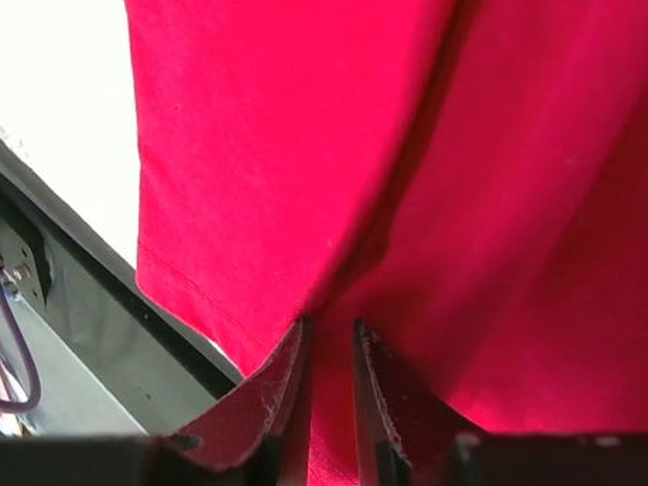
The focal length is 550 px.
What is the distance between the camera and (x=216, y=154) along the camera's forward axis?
0.547 feet

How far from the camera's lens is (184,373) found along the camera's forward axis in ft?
0.924

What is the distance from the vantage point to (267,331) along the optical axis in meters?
0.192

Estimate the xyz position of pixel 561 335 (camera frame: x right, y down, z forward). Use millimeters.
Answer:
(50, 19, 114)

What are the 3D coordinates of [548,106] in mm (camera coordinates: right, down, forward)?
(39, -24, 95)

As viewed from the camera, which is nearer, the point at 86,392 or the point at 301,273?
the point at 301,273

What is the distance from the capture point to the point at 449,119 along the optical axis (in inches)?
4.42

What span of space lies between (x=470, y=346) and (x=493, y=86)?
60 millimetres

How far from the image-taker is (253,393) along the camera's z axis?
0.095 metres

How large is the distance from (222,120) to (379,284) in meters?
0.064

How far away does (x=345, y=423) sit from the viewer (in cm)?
16.1

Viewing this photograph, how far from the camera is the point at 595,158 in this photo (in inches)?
3.66

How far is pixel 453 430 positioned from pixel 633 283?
49 mm

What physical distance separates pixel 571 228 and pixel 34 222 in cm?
31.1

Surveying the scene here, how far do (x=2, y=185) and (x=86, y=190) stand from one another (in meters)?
0.113

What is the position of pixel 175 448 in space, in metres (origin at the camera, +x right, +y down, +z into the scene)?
(-0.011, 0.015, 0.039)

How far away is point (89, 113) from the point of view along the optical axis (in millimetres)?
222

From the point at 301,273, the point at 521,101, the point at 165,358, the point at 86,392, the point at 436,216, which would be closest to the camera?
the point at 521,101

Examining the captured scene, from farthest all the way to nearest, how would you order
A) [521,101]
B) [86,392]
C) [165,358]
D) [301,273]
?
[86,392]
[165,358]
[301,273]
[521,101]

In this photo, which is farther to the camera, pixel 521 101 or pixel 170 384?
pixel 170 384

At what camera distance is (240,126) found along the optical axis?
0.155m

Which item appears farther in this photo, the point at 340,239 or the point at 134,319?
the point at 134,319

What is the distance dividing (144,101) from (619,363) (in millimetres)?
149
